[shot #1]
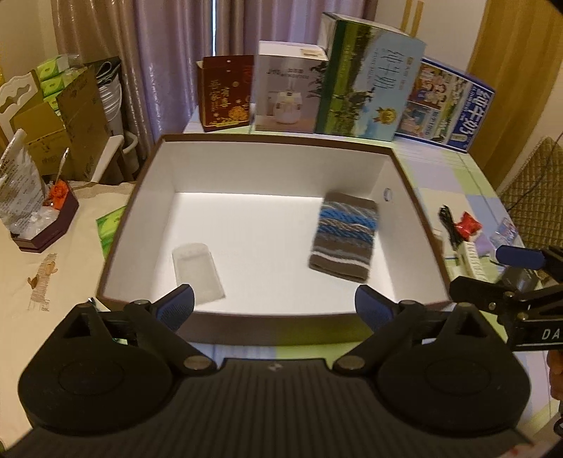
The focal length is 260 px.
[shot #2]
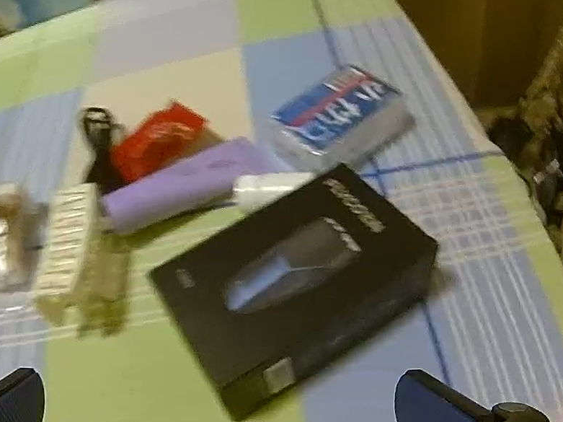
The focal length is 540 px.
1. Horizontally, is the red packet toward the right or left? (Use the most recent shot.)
Left
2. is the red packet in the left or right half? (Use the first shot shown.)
Right
